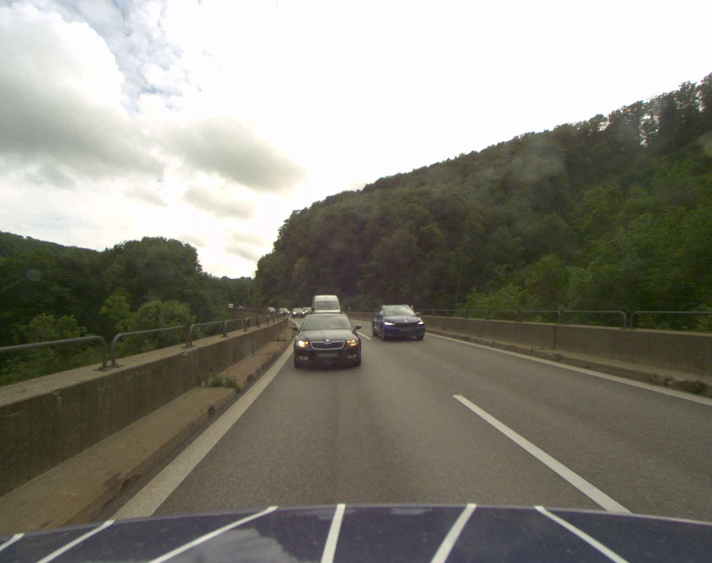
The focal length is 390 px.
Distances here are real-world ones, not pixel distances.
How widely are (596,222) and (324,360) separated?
165 ft

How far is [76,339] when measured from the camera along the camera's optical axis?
31.3 meters

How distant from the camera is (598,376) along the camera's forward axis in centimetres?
828

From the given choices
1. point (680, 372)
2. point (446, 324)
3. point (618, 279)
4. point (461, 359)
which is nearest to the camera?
point (680, 372)

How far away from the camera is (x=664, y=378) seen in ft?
24.9

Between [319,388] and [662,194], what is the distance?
4816 centimetres

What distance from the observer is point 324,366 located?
9259 mm

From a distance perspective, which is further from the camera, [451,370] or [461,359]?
[461,359]

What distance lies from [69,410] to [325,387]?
5168 millimetres

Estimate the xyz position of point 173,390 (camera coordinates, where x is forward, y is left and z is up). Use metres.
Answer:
(5.73, 2.84, -1.68)

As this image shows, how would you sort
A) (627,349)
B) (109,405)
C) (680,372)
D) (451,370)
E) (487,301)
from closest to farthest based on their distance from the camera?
(109,405)
(680,372)
(627,349)
(451,370)
(487,301)

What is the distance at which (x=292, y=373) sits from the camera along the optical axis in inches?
386

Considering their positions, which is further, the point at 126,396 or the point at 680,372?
the point at 680,372

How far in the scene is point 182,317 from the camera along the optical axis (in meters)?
52.9

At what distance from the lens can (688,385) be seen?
6.93 m

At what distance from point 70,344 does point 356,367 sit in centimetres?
3210

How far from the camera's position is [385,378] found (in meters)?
9.11

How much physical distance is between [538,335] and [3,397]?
4076cm

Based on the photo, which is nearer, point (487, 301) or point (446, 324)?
point (446, 324)

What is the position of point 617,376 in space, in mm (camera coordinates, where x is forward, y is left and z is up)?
(7904, -5276, -1928)

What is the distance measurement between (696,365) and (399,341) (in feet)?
39.0

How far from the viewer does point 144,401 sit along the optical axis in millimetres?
4909

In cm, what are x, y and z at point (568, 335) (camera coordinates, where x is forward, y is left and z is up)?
(1065, -573, -150)
